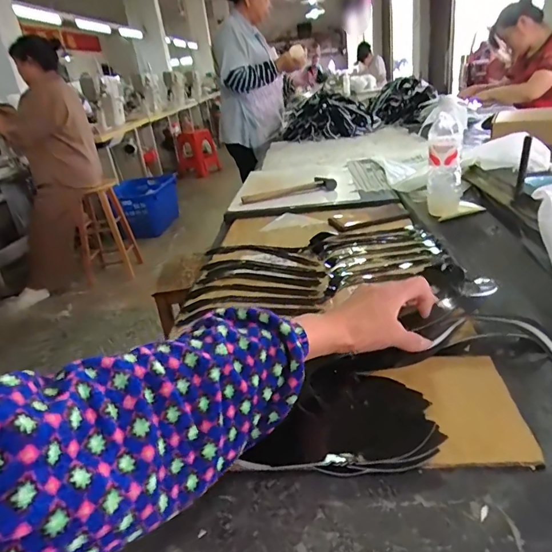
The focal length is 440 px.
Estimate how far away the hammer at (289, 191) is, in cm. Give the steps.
Edges: (241, 197), (337, 182)
Physical size across the view ≈ 25.2 cm
Size in the image = √((337 − 241)² + (197 − 182)²) = 97 px
Distance = focal length × physical size ÷ size in the image = 440 × 25.2 ÷ 97 = 114.3 cm
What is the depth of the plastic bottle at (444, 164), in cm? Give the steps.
Edges: (450, 95), (440, 218)
Physical size across the view ≈ 24.7 cm
Size in the image = √((450 − 440)² + (218 − 95)²) = 123 px
Distance = focal length × physical size ÷ size in the image = 440 × 24.7 ÷ 123 = 88.4 cm
